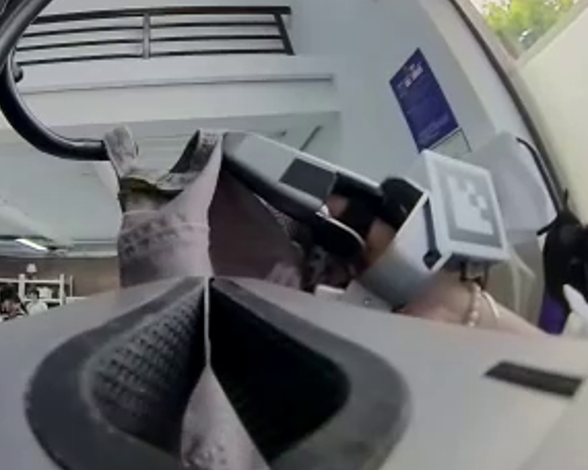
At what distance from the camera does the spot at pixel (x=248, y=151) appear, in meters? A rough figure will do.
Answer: 0.19 meters.
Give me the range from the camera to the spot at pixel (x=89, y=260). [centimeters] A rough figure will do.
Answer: 530 centimeters.
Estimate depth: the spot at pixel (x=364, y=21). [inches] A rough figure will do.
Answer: 68 inches.
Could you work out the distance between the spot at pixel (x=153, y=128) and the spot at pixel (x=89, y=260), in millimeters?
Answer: 4612 millimeters.
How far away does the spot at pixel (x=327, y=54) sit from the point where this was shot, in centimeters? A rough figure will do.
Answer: 227 centimeters.
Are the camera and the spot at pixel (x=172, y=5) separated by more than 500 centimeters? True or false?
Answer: False.
